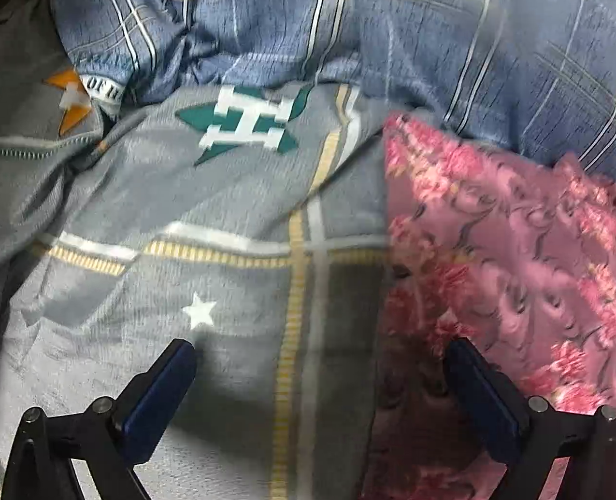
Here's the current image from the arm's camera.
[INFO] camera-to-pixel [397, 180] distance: 15.7 cm
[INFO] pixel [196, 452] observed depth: 10.3 cm
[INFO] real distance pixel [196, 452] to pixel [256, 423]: 3.4 cm
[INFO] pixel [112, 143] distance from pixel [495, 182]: 26.3 cm
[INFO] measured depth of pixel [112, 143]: 16.9 cm
